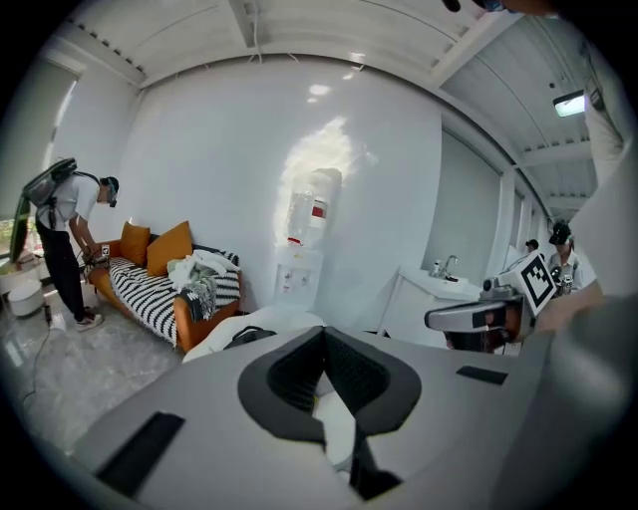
What's the straight distance from the point at (234, 148) over to the backpack seen at (249, 337)?
A: 31.1 cm
B: 65.8 cm
C: 294.1 cm
D: 139.1 cm
D
What's the straight distance from the point at (230, 165) over to the point at (204, 224)?
A: 33.7 cm
B: 12.6 cm
C: 20.6 cm
D: 55.1 cm
D
What's the straight distance from the point at (380, 307) over to the point at (425, 138)?
A: 43.3 cm
B: 85.9 cm
C: 337.7 cm
D: 170.3 cm
D
What's the straight distance from the point at (397, 292) over to the point at (330, 237)?
A: 130.6 cm
B: 77.2 cm
B
